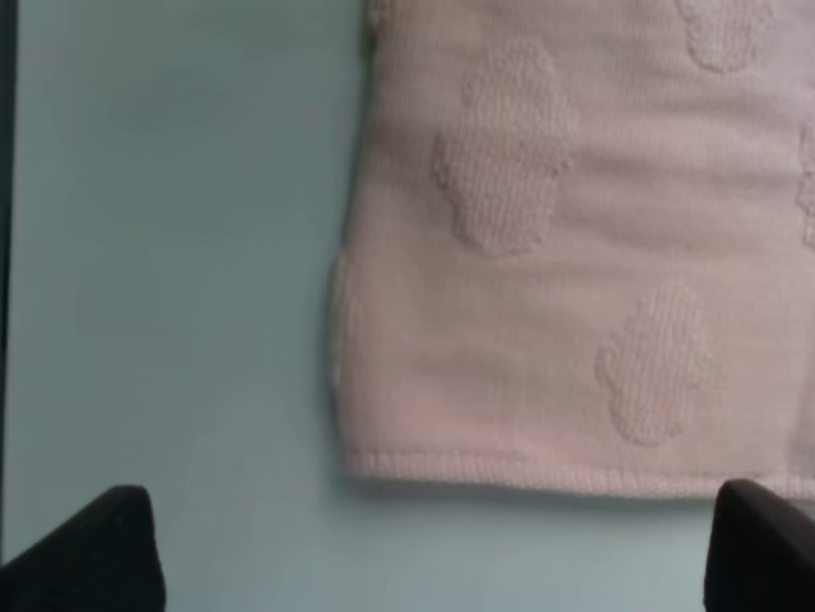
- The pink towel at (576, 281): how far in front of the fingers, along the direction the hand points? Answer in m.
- I'd say 0.065 m.
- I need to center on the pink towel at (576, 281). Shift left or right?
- Looks like right.
